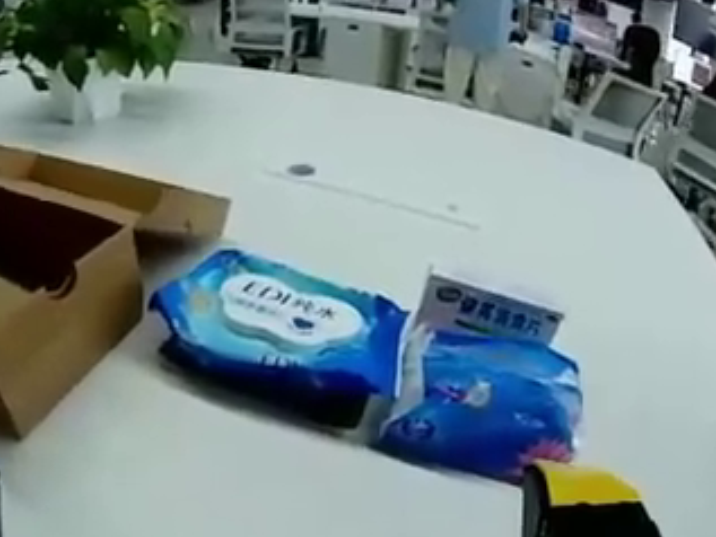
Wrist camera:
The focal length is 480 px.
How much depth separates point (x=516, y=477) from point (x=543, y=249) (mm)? About 271 mm
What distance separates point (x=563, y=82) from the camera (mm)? About 2719 mm
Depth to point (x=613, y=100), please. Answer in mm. About 1991 mm
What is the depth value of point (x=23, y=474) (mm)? About 226 mm
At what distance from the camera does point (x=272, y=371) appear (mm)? About 300 mm
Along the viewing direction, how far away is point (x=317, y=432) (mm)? About 308 mm
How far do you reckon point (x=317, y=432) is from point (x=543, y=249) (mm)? About 384 mm
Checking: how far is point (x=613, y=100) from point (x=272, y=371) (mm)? About 2322 mm
